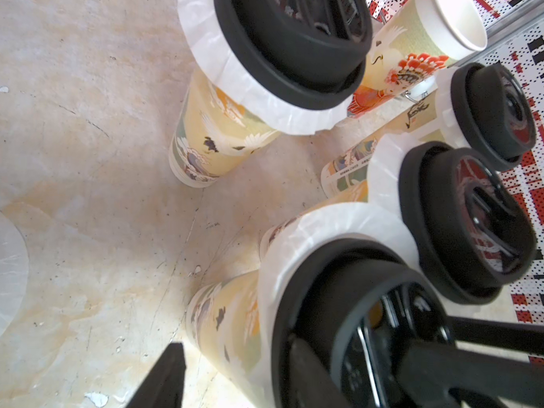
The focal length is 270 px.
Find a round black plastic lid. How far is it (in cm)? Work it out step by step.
Pixel: (490, 106)
Opposite edges: (469, 63), (518, 164)
Size in the image = √((518 − 469)² + (164 − 63)²) = 112 px
Actual size ≈ 8.5 cm
Distance = focal length × actual size / size in the image = 270 × 8.5 / 112 = 20.5 cm
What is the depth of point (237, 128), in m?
0.160
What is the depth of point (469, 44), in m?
0.254
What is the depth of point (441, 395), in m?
0.088
